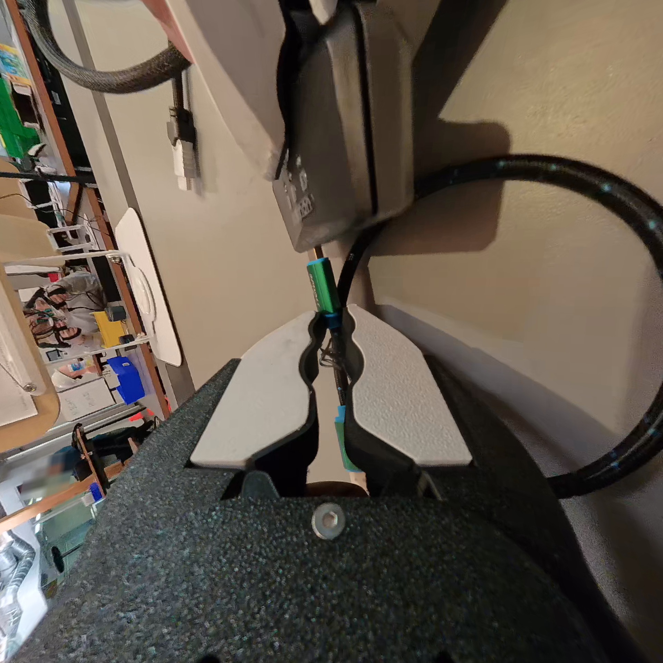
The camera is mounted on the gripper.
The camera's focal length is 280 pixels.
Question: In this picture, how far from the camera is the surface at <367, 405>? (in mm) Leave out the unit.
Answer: 77

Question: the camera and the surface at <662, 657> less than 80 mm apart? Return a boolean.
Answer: False

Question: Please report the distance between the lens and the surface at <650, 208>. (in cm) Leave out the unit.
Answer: 7.4

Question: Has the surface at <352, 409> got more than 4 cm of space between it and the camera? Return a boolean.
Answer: True

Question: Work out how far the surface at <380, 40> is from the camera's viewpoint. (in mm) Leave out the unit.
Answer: 54

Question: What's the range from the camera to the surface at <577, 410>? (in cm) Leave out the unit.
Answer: 9.8

